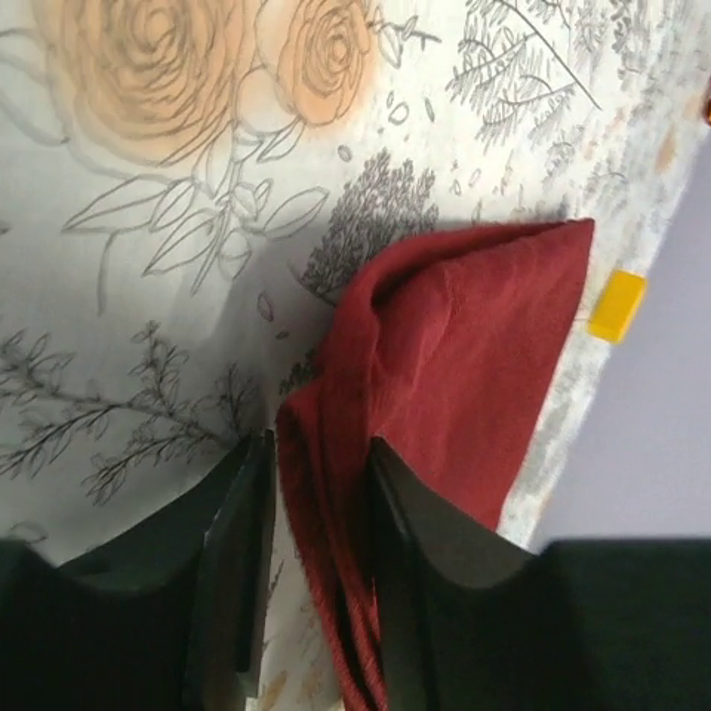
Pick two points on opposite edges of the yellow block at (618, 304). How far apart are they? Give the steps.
Actual size ≈ 5.5 cm
Endpoints: (601, 338), (633, 275)
Size in the image = √((633 − 601)² + (338 − 275)²) = 71 px
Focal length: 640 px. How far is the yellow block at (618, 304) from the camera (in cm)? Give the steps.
Depth = focal length × actual size ÷ size in the image = 640 × 5.5 ÷ 71 = 49.6 cm
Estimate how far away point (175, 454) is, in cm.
12.9
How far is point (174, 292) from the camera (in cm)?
11.1
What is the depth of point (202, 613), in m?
0.068
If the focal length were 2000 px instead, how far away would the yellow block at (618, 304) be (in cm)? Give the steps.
Depth = focal length × actual size ÷ size in the image = 2000 × 5.5 ÷ 71 = 154.9 cm
